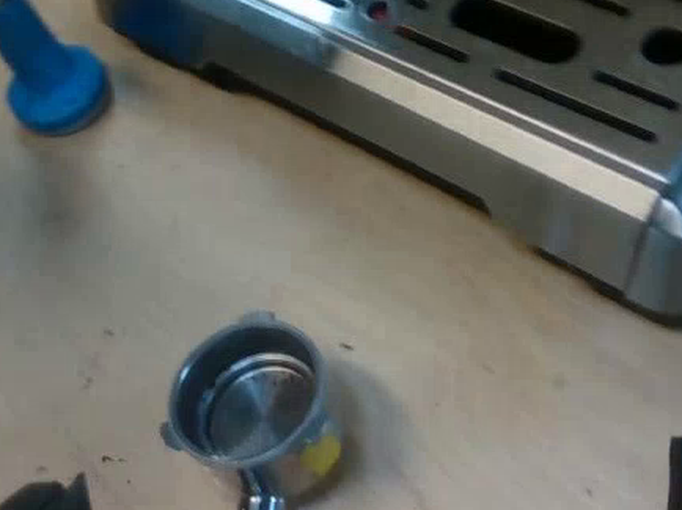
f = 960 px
Which one's further back, the espresso machine at (498,98) or the wooden table at (43,302)?
wooden table
Which one is closer to the lens, the surface at (156,335) or the surface at (571,457), in this image?
surface at (571,457)
Between the surface at (49,317) and the surface at (612,371), which is nearer the lens?
surface at (612,371)
In the actual world, the surface at (107,396) is how far from the loose holder at (245,404) in centimeters?
7.1
